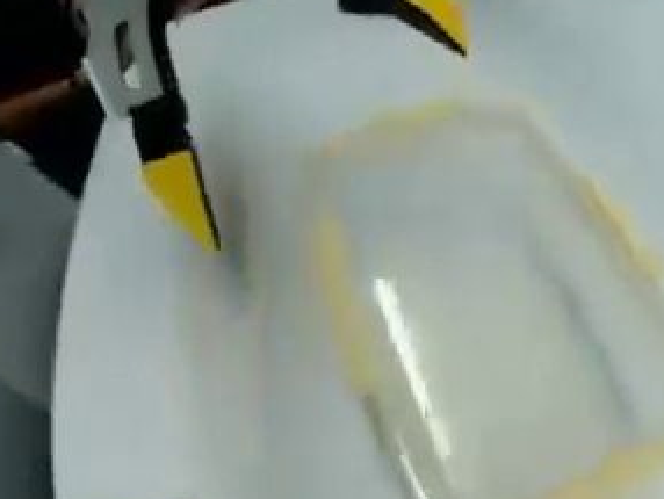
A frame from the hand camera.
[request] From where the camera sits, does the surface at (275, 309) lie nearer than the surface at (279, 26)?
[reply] Yes
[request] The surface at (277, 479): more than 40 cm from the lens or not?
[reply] No
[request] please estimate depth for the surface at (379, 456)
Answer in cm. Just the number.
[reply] 20.1
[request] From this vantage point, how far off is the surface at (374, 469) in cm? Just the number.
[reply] 19.7
